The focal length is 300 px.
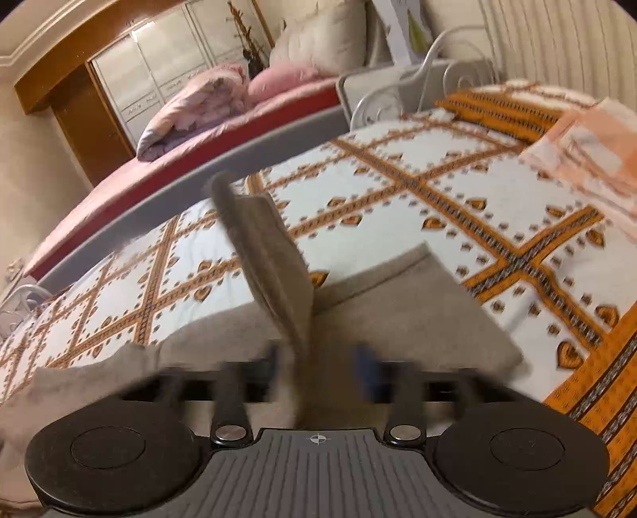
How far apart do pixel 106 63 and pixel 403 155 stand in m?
4.218

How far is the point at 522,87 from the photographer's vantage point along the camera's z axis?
49.5 centimetres

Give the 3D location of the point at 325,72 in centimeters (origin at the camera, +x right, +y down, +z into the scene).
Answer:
(3.2, -92.5, 113.0)

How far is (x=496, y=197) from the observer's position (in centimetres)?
31.0

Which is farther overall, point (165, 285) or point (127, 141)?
point (127, 141)

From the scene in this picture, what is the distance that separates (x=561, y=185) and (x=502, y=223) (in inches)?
5.74

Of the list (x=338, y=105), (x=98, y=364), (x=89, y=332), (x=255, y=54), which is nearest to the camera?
(x=98, y=364)

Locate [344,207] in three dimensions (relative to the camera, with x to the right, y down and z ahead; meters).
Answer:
(0.035, -0.090, 0.390)

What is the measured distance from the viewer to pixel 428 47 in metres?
0.845

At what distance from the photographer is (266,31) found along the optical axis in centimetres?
277.3

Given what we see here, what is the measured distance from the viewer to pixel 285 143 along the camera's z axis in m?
1.105

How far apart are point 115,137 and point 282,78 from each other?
133.28 inches

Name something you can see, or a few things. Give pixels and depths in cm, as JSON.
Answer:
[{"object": "brown pants", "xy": [398, 303], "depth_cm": 24.3}, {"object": "pink bed", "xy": [213, 141], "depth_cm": 106.6}, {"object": "patterned bed", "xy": [458, 179], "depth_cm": 36.3}]

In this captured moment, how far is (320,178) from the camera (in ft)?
1.615

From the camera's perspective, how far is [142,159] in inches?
45.13

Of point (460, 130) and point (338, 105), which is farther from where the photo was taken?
point (338, 105)

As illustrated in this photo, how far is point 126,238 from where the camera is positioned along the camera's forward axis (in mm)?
1088

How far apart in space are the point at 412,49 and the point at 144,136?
1212 millimetres
